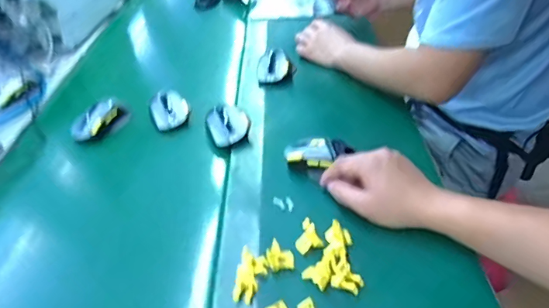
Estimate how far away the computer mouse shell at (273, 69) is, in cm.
88.9
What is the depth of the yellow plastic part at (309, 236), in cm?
53.3
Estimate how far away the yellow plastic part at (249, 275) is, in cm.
49.8
